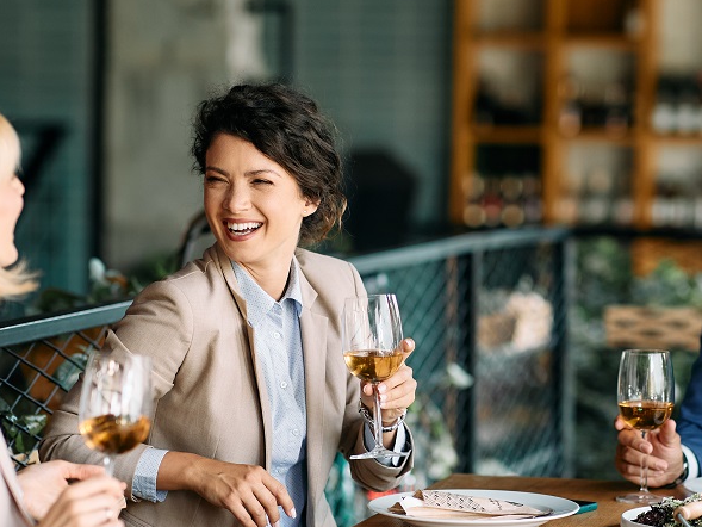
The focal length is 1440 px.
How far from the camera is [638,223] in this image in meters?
7.76

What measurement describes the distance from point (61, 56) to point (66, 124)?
0.41m

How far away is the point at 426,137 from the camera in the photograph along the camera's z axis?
8.23 m

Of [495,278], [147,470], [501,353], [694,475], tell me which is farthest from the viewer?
[495,278]

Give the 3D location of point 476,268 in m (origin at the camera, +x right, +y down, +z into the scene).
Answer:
(0.39, 0.02, 4.53)

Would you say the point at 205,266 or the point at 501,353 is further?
the point at 501,353

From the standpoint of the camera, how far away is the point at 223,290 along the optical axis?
2257 millimetres

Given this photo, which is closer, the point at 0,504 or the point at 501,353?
the point at 0,504

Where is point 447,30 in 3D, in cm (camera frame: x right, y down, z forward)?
(54, -131, 817)

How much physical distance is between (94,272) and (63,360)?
508 mm

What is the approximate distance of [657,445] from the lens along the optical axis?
90.3 inches

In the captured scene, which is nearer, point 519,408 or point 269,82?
point 269,82

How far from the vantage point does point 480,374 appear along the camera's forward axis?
206 inches

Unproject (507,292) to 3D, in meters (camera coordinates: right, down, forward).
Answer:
(0.60, 0.11, 5.56)

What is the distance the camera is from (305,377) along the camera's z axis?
2.32m

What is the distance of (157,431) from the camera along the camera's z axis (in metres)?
2.21

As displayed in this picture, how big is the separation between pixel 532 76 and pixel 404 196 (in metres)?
1.00

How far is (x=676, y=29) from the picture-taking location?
25.8ft

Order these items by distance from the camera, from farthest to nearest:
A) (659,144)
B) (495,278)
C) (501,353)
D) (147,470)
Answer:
(659,144) > (495,278) > (501,353) > (147,470)

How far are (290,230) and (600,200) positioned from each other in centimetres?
578

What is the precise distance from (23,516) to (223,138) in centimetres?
81

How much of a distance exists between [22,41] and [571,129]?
304cm

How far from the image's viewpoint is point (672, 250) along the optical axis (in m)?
7.80
